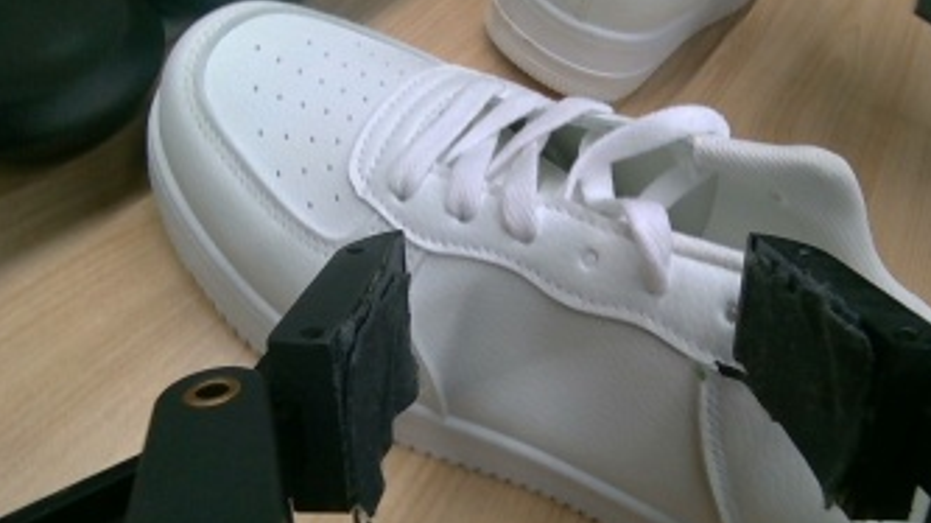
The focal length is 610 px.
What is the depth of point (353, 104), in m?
0.164
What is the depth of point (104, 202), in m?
0.195
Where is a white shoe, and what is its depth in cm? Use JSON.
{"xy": [574, 211], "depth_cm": 13.9}
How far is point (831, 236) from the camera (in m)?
0.150
